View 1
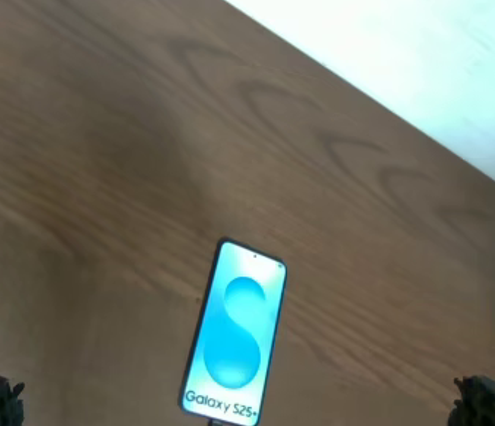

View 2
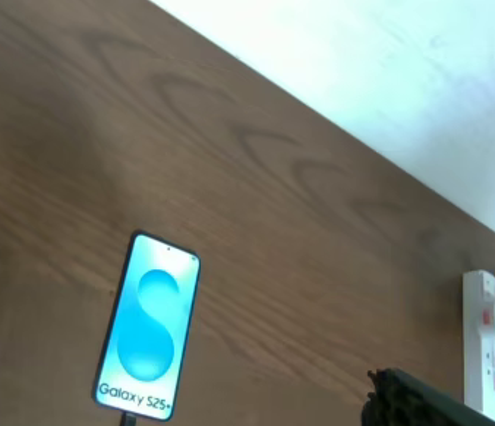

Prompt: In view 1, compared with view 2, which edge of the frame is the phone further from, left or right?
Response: Left.

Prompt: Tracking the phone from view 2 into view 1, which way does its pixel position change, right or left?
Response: Right.

